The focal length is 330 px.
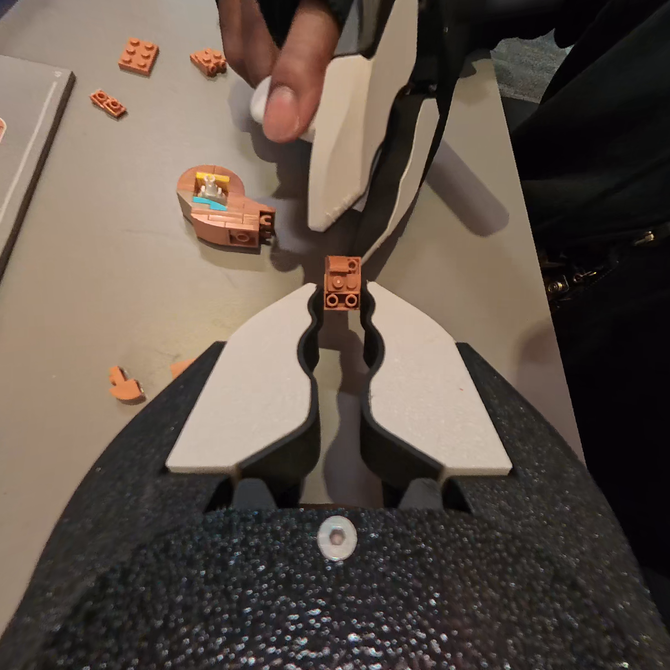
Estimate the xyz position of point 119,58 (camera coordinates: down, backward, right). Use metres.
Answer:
(-0.166, -0.190, -0.129)

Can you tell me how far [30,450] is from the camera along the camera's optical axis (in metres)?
0.134

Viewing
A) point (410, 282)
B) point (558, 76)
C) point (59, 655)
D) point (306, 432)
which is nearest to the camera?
point (59, 655)

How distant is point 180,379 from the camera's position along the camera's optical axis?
83 mm

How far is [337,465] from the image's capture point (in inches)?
6.25

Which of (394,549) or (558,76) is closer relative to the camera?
(394,549)

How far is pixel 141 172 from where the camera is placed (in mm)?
174

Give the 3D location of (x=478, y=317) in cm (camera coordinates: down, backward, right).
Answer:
(-1.1, -20.1, 9.0)

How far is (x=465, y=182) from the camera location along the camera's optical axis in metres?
0.231

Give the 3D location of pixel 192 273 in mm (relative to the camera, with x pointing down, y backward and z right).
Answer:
(-32, -167, -72)

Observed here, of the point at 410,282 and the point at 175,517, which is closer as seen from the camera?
the point at 175,517

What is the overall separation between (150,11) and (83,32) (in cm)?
4.6

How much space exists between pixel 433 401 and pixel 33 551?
153mm

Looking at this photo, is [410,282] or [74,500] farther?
[410,282]

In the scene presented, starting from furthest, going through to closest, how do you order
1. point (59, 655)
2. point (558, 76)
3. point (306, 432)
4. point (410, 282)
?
point (558, 76), point (410, 282), point (306, 432), point (59, 655)

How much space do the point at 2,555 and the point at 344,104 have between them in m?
0.196

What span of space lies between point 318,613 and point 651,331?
214 mm

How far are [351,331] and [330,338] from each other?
1.2cm

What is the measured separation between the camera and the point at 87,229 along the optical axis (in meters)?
0.160

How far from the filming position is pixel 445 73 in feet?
0.498

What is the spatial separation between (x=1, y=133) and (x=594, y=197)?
327 millimetres

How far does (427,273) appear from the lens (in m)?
0.201

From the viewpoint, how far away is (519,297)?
0.213 metres
